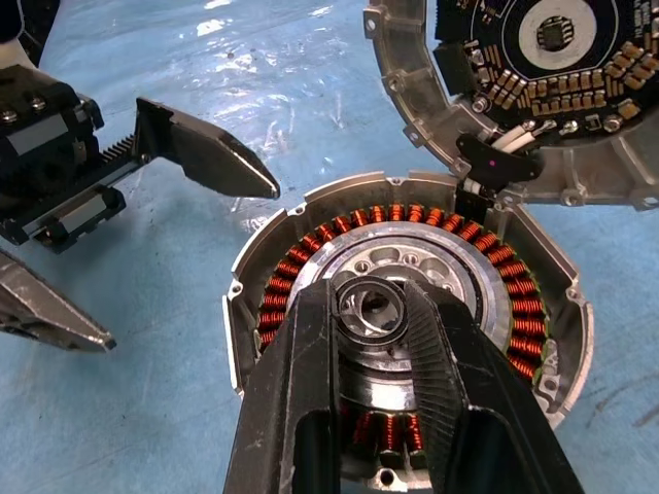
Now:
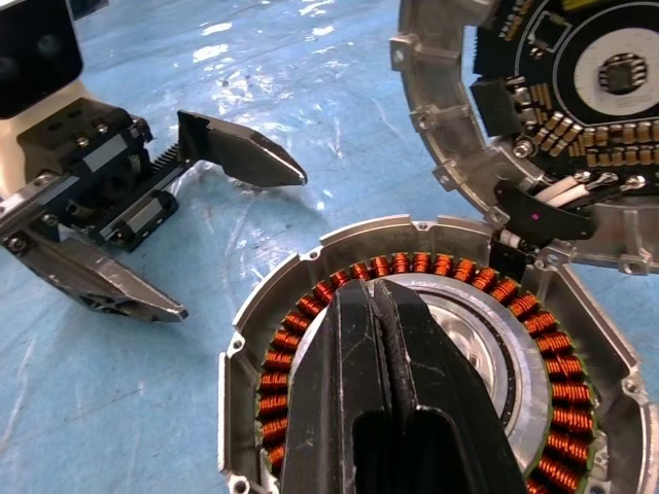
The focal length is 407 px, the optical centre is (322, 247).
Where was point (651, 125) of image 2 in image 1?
[579, 76]
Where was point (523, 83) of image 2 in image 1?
[477, 46]
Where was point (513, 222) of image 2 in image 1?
[474, 171]
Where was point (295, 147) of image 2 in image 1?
[298, 117]
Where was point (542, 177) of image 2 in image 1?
[496, 129]
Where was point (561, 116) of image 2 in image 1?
[510, 73]
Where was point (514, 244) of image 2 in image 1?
[475, 191]
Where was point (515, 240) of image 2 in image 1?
[476, 187]
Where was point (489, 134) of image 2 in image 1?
[451, 93]
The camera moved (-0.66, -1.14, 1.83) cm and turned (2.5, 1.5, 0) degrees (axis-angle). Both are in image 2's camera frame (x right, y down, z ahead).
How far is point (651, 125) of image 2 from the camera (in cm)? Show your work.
Same point in image 1: (579, 76)
Lens distortion: small
With the camera's turn undone = (579, 76) rotated by (-2.5, -1.5, 0) degrees = (560, 99)
Disparity in x = 560 - 651 = -91 px
Pixels from centre = 560 - 322 = 238 px
Depth = (focal length · move right - pixels from centre · move ahead) / disparity = (407 · (-0.66) - 238 · 1.83) / (-91) = (-268.62 - 435.54) / (-91) = -704.16 / (-91) = 7.7 cm
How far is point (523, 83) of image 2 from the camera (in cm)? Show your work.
Same point in image 1: (477, 46)
Lens distortion: small
With the camera's turn undone = (477, 46) rotated by (-2.5, -1.5, 0) degrees = (462, 69)
Disparity in x = 462 - 523 = -61 px
Pixels from centre = 462 - 322 = 140 px
Depth = (focal length · move right - pixels from centre · move ahead) / disparity = (407 · (-0.66) - 140 · 1.83) / (-61) = (-268.62 - 256.2) / (-61) = -524.82 / (-61) = 8.6 cm
